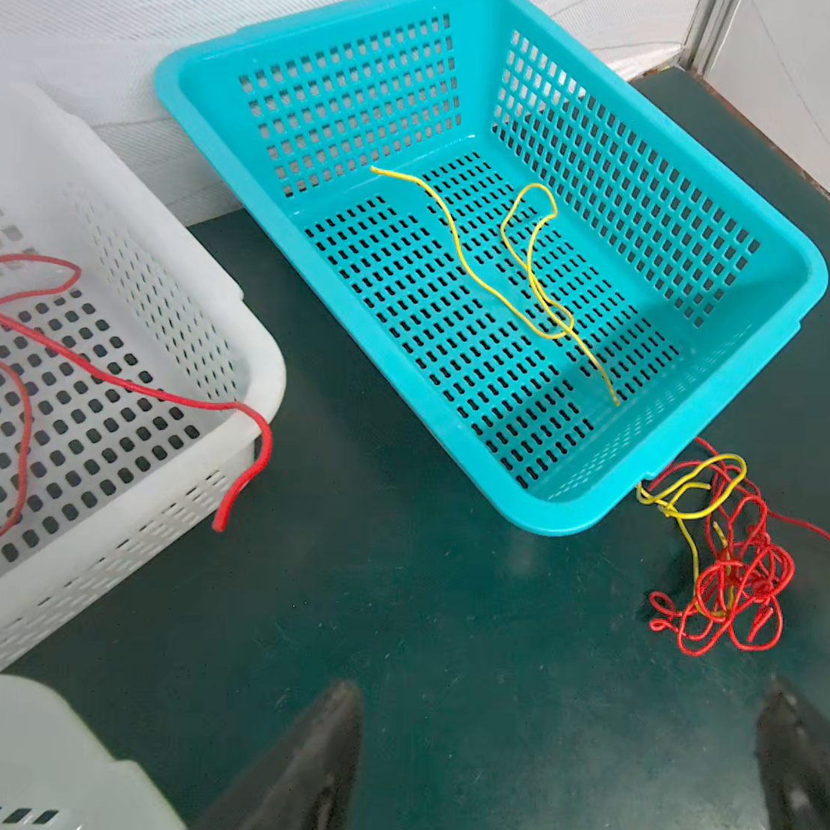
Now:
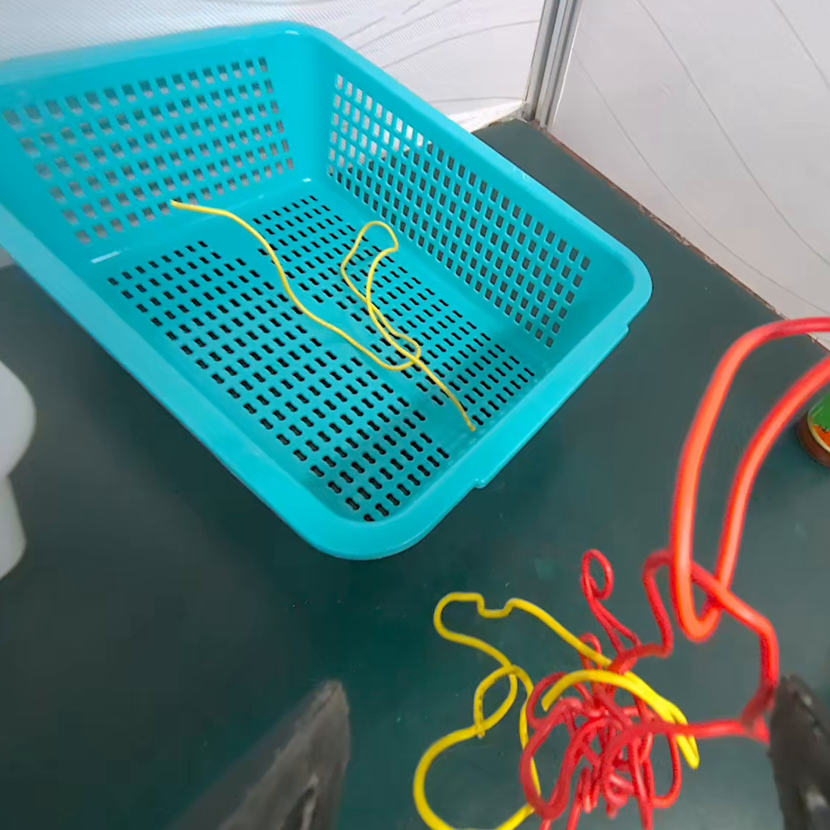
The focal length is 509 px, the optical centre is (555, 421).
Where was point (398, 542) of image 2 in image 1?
[576, 524]
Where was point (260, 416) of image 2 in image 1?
[429, 371]
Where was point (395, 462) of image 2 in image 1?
[545, 428]
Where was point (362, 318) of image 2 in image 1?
[518, 282]
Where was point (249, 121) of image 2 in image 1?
[428, 78]
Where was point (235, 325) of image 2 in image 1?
[409, 282]
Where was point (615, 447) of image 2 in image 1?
[755, 436]
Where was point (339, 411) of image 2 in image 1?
[497, 374]
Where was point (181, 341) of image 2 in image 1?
[364, 294]
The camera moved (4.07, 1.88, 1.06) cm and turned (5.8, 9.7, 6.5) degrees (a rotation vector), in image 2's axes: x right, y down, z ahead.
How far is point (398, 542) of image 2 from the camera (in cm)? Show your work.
Same point in image 1: (576, 524)
Lens distortion: small, but non-square pixels can throw off triangulation
Depth by eye ≈ 20.1 cm
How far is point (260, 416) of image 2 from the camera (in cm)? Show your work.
Same point in image 1: (429, 371)
Lens distortion: small
Without the rotation = (429, 371) rotated by (-5.8, -9.7, -6.5) degrees = (331, 442)
Parallax in x = 331 - 260 = 71 px
Pixels from centre = 331 - 555 = -224 px
Depth = (focal length * move right - pixels from centre * move ahead) / parallax = (509 * 4.07 - (-224) * 1.06) / 71 = (2071.63 - (-237.44)) / 71 = 2309.07 / 71 = 32.5 cm
